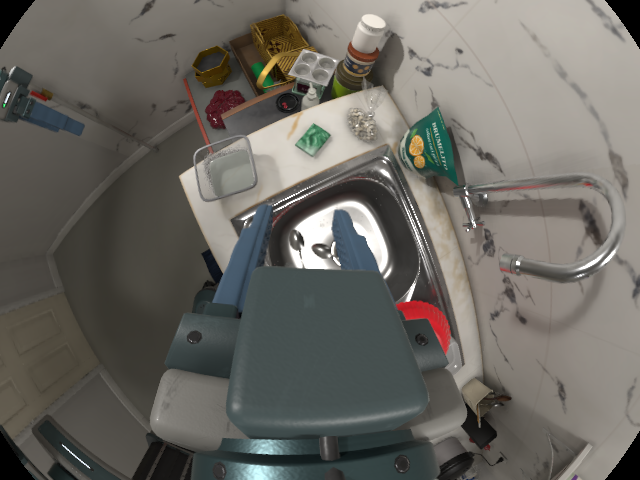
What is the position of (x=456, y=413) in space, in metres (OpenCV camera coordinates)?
(0.035, 0.044, 0.037)

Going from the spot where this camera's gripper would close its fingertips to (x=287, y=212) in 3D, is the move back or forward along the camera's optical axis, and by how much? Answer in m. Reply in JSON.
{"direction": "forward", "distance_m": 0.351}

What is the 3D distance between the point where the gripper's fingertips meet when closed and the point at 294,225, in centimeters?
46.4

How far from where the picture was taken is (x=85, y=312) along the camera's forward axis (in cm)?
115.0

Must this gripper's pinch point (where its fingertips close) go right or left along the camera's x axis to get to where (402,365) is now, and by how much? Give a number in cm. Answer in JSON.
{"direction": "right", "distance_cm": 2.6}

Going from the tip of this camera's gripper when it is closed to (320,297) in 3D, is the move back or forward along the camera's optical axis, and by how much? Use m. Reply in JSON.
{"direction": "back", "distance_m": 0.124}

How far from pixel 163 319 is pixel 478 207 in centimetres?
180.1

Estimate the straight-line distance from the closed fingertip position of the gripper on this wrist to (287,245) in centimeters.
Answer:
47.0

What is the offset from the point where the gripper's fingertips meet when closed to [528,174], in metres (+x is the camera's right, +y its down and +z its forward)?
(0.367, -0.094, 0.085)

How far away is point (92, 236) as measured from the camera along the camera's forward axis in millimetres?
1131

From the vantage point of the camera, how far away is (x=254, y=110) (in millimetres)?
586

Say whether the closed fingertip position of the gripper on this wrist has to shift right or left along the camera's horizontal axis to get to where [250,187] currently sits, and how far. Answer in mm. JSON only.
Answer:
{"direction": "left", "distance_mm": 126}

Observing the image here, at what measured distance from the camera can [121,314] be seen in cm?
120.4

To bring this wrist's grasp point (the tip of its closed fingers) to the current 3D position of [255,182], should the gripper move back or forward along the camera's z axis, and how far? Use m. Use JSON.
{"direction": "forward", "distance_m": 0.260}

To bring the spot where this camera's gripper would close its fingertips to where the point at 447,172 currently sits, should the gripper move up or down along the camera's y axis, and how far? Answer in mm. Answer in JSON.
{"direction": "up", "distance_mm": 122}

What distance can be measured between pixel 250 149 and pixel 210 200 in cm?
13.3

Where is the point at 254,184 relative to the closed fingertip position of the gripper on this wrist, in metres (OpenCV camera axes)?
(-0.118, -0.094, 0.260)

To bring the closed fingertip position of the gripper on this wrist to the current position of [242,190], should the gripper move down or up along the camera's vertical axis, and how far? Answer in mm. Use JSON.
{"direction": "up", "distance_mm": 82}

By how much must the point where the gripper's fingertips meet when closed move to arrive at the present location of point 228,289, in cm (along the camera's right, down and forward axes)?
(-2.4, 3.7, -8.4)

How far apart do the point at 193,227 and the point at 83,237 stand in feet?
3.897
